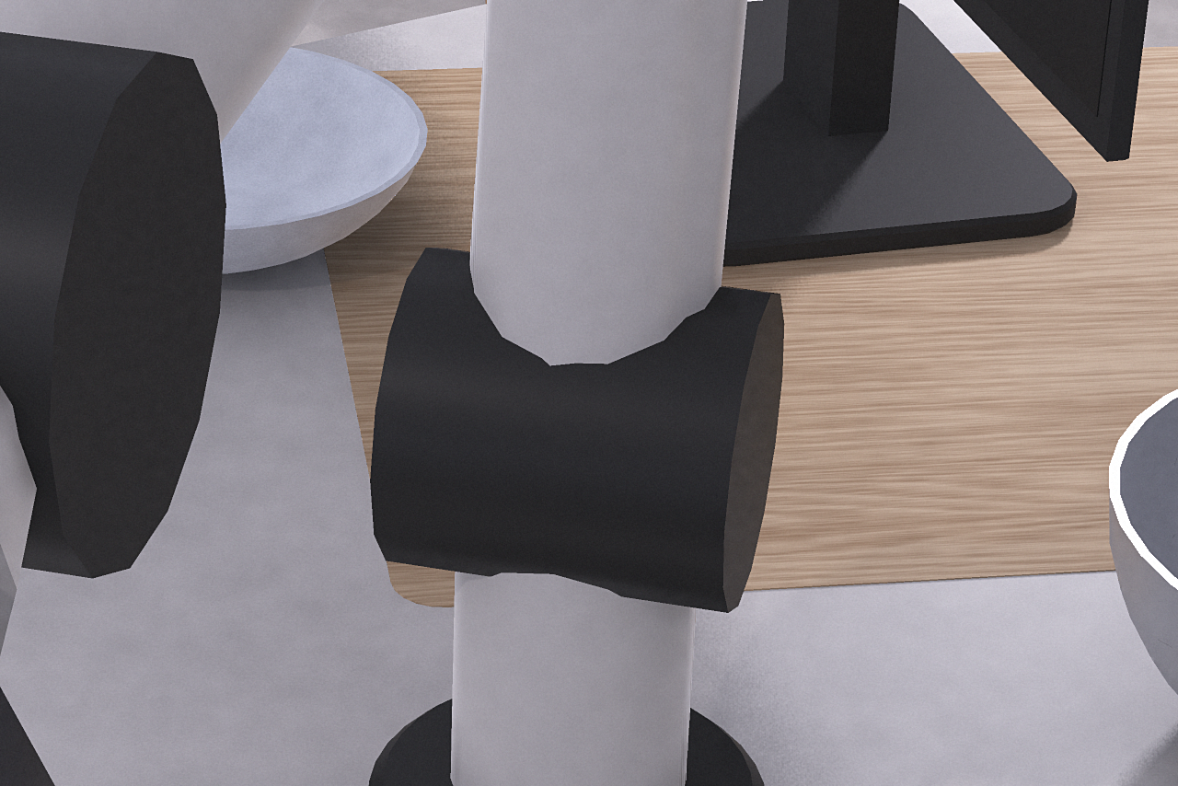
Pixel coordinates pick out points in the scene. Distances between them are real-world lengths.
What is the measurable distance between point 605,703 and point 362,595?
20.5 cm

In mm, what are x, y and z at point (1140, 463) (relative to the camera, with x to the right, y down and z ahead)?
(165, 21, 1036)

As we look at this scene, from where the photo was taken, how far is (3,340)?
1.626 ft

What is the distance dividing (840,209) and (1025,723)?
32.4cm

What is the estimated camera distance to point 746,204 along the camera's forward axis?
1304 millimetres

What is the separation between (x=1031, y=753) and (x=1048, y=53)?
0.24 meters

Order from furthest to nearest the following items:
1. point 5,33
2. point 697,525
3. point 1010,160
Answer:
point 1010,160
point 697,525
point 5,33

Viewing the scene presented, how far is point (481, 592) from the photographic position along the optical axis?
34.77 inches

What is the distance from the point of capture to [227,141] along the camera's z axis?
52.62 inches

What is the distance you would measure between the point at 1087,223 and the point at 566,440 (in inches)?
20.73

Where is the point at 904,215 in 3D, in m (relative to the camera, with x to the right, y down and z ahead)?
(0.118, -0.067, 1.301)

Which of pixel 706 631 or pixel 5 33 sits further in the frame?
pixel 706 631

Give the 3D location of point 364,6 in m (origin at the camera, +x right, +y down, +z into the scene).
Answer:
(-0.247, -0.425, 3.813)

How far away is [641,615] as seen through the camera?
2.881 ft

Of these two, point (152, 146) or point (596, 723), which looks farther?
point (596, 723)

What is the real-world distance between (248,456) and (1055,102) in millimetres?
289

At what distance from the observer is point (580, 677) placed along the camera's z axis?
0.88 m

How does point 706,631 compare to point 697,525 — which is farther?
point 706,631

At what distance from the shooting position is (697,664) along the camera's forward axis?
105.0 cm

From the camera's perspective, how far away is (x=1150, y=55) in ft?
4.81

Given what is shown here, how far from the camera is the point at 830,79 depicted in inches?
53.18

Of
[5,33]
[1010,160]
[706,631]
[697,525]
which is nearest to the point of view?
[5,33]

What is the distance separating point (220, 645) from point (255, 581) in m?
0.04
